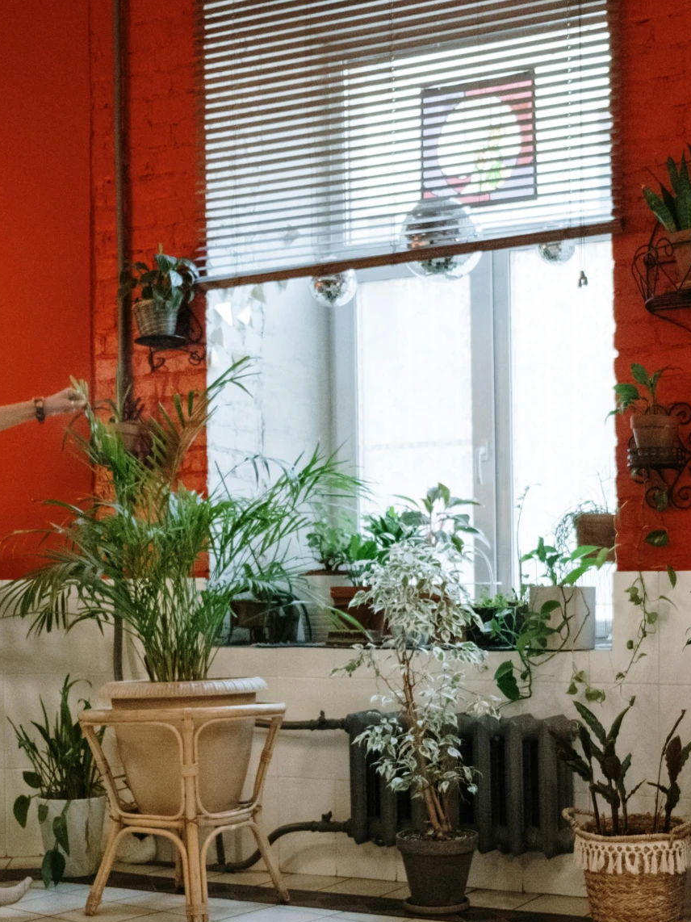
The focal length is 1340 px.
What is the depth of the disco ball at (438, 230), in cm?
416.4
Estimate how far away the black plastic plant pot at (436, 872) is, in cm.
366.4
